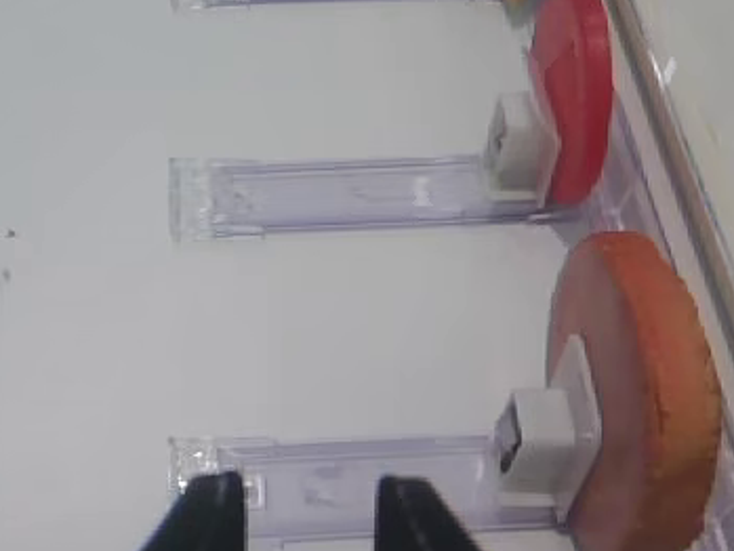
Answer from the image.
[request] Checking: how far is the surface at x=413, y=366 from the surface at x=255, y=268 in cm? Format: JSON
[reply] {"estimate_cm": 7.2}
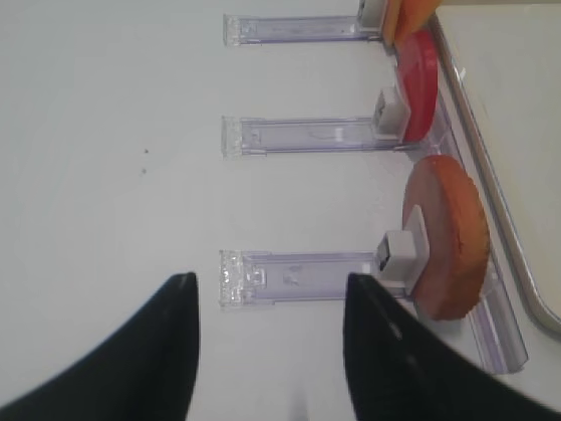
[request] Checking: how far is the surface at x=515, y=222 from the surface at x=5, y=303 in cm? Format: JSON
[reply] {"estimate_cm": 36.0}
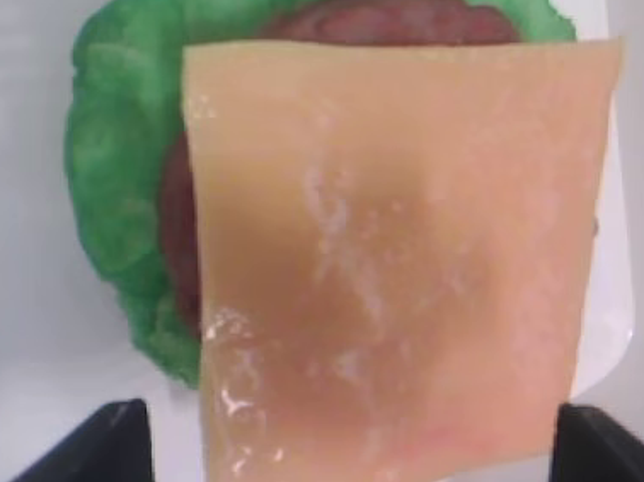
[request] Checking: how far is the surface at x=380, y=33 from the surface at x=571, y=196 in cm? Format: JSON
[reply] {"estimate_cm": 4.8}
